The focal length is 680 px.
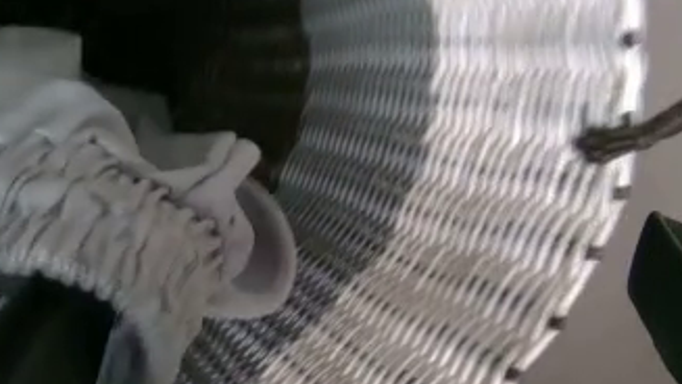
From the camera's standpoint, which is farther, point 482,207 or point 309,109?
point 309,109

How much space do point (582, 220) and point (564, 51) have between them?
0.08m

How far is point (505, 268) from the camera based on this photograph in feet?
1.12

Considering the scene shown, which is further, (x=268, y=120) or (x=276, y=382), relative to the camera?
(x=268, y=120)

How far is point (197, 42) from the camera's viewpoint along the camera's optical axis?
1.842ft

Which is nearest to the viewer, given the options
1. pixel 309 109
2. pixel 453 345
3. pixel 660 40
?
pixel 453 345

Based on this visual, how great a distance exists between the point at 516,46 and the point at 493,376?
16.4 centimetres

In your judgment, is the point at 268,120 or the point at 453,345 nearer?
the point at 453,345

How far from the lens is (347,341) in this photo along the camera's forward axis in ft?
1.29

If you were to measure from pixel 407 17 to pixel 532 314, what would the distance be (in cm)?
19.8

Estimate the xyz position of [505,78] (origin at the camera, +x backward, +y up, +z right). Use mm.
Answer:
(-359, 59, 86)

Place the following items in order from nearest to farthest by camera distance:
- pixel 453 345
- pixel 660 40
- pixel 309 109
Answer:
1. pixel 453 345
2. pixel 309 109
3. pixel 660 40

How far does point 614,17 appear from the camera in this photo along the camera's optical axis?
0.979 ft

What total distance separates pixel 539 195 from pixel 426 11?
132 mm

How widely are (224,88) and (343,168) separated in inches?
5.68

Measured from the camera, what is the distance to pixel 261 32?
1.776ft

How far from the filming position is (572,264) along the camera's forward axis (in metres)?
0.32

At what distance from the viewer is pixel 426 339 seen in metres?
0.35

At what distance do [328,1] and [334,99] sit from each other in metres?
0.07

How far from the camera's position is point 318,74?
517mm

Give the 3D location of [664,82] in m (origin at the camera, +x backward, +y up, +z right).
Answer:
(-0.893, 0.141, 0.421)

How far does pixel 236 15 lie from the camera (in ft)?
1.79

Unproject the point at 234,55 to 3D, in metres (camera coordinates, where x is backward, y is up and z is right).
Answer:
(-0.557, 0.110, -0.086)
